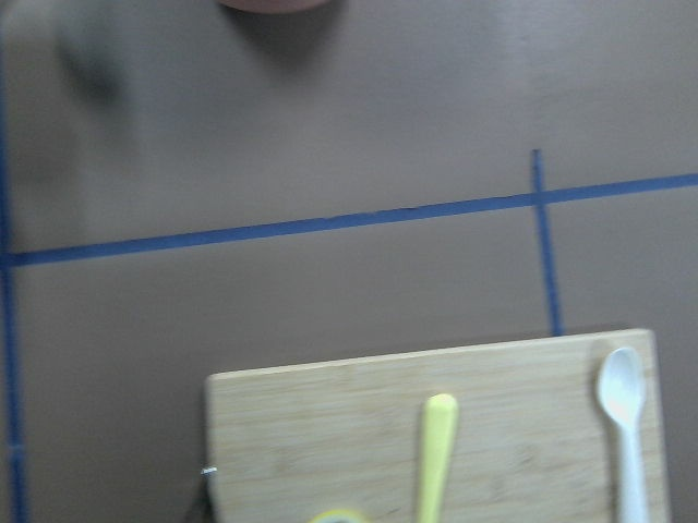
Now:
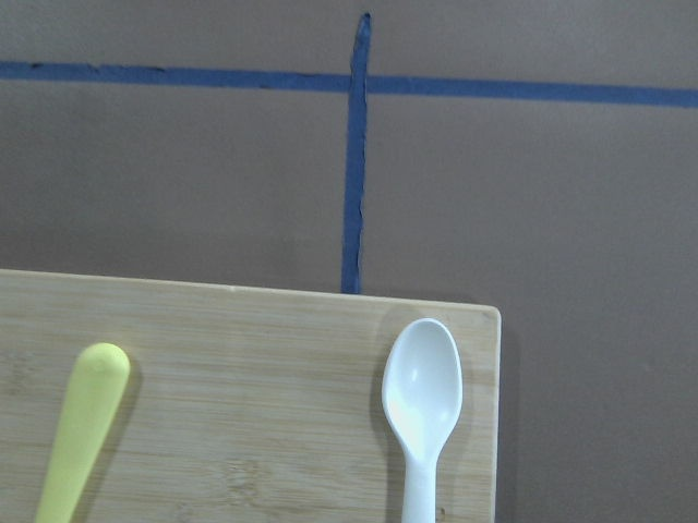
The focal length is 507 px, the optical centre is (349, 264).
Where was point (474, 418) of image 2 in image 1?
[647, 397]
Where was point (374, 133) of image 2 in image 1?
[554, 229]
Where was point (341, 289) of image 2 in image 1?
[551, 332]
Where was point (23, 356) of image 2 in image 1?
[386, 411]
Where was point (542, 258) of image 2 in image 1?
[664, 292]
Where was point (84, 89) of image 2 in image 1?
[364, 229]
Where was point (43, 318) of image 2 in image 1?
[391, 386]
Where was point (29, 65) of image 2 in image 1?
[324, 218]
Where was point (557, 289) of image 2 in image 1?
[675, 309]
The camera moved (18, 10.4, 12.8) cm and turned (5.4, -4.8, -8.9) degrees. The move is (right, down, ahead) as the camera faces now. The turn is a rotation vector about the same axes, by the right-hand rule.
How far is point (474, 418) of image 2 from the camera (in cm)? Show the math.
Same point in image 1: (647, 397)
Lens distortion: small
With the camera's turn undone = (647, 397) rotated by (-5.4, 4.8, 8.9) degrees = (688, 511)
Disparity in x = 688 − 474 = 214 px
Pixels from centre = 688 − 349 = 339 px
Depth = (focal length × move right − pixels from centre × move ahead) ÷ disparity = (507 × 18 − 339 × 12.8) ÷ 214 = (9126 − 4339.2) ÷ 214 = 4786.8 ÷ 214 = 22.4 cm
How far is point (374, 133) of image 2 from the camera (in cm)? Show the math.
Same point in image 1: (554, 229)
Lens distortion: small
With the camera's turn undone = (554, 229) rotated by (-5.4, 4.8, 8.9) degrees = (605, 313)
Disparity in x = 605 − 374 = 231 px
Pixels from centre = 605 − 349 = 256 px
Depth = (focal length × move right − pixels from centre × move ahead) ÷ disparity = (507 × 18 − 256 × 12.8) ÷ 231 = (9126 − 3276.8) ÷ 231 = 5849.2 ÷ 231 = 25.3 cm
